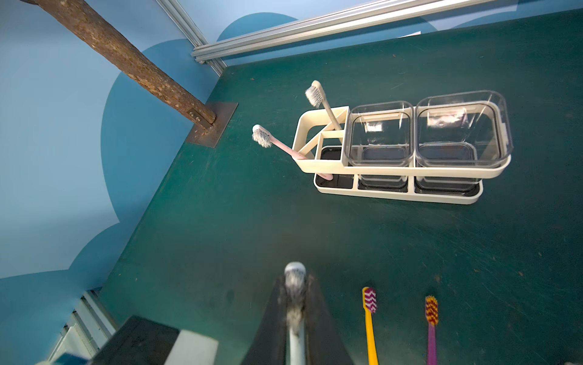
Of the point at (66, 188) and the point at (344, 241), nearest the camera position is the point at (344, 241).
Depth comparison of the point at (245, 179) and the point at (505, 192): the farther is the point at (245, 179).
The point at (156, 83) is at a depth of 17.8in.
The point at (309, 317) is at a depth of 2.7in.
